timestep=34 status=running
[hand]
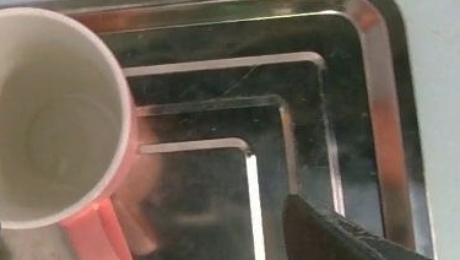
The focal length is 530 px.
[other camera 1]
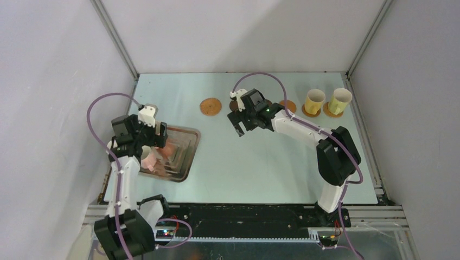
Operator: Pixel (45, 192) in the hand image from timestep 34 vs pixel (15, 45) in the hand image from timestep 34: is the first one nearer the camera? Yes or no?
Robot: no
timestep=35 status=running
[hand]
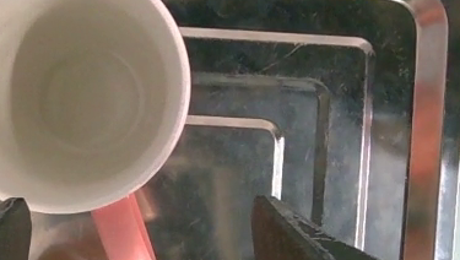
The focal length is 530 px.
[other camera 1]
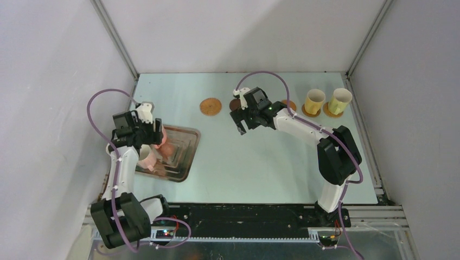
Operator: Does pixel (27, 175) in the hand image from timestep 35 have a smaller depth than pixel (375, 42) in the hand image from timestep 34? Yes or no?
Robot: yes
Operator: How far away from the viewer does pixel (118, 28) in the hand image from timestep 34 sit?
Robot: 0.293 m
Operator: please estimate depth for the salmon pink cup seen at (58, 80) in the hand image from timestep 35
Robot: 0.257 m
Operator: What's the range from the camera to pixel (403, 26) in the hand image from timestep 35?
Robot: 0.283 m
